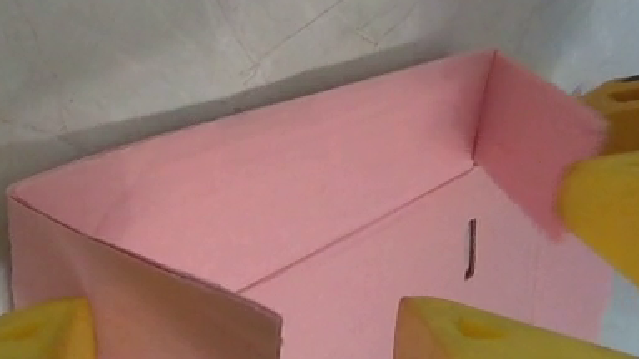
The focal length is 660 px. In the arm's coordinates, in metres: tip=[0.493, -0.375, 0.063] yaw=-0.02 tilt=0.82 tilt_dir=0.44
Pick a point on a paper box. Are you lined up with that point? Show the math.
Paper box: pixel (227, 245)
Spot straight below the gripper: (126, 272)
Gap right in the image ≈ 0.025 m
Gap up in the image ≈ -0.002 m
Image right, in the arm's axes = (cos(yaw), sin(yaw)) = (cos(-0.02), sin(-0.02)) = (1.000, -0.020)
Image up, in the arm's axes = (-sin(yaw), cos(yaw)) = (0.020, 1.000)
Move = gap right × image right + gap up × image up = 0.025 × (1.000, -0.020) + (-0.002) × (0.020, 1.000) = (0.025, -0.003) m
Goal = tip + move = (0.493, -0.375) + (0.025, -0.003) = (0.518, -0.378) m
Length of the move = √(0.025² + (-0.003)²) = 0.025 m
Lined up (within 0.02 m)? 0.025 ≥ 0.02, so no
